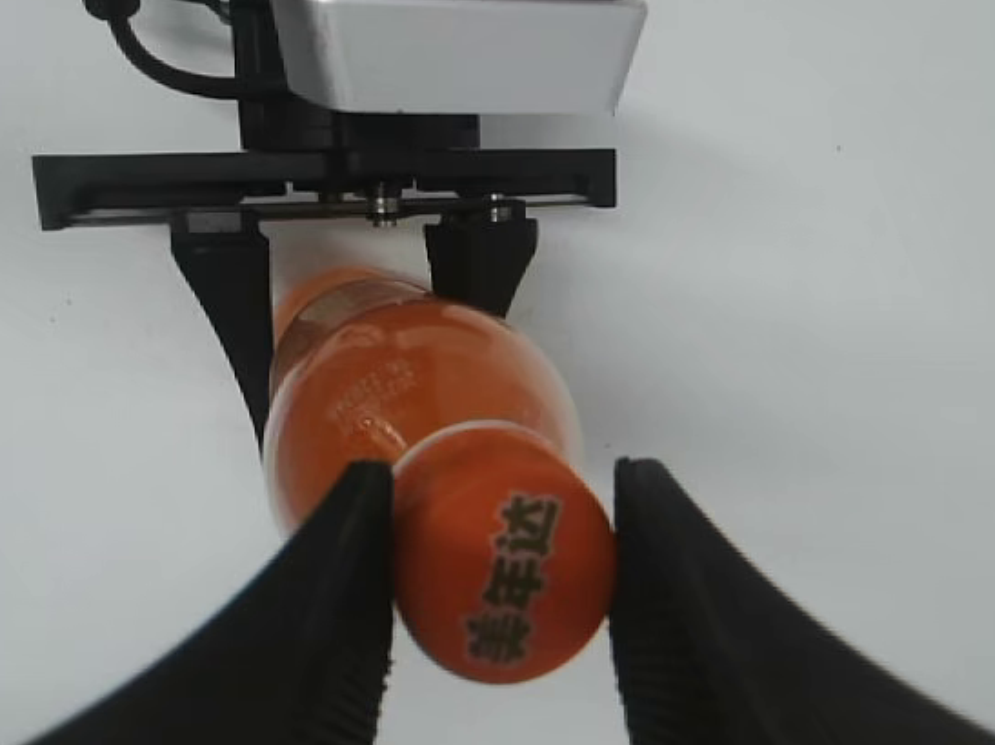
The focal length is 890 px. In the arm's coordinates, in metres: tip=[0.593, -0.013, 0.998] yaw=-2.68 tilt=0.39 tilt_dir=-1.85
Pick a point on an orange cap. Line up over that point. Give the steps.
Orange cap: at (502, 569)
Where the gripper would land: (507, 531)
Gap right in the image ≈ -0.004 m
Gap up in the image ≈ 0.000 m
Image right, in the arm's axes = (cos(yaw), sin(yaw)) = (cos(-2.68), sin(-2.68)) = (-0.895, -0.445)
Image up, in the arm's axes = (-sin(yaw), cos(yaw)) = (0.445, -0.895)
Move = gap right · image right + gap up · image up = -0.004 · (-0.895, -0.445) + 0.000 · (0.445, -0.895) = (0.004, 0.002) m
Target = tip + move = (0.593, -0.013) + (0.004, 0.002) = (0.597, -0.011) m
Distance to move = √(0.004² + 0.002²) = 0.004 m
Lined up before the move (within 0.02 m)? 0.004 < 0.02, so yes
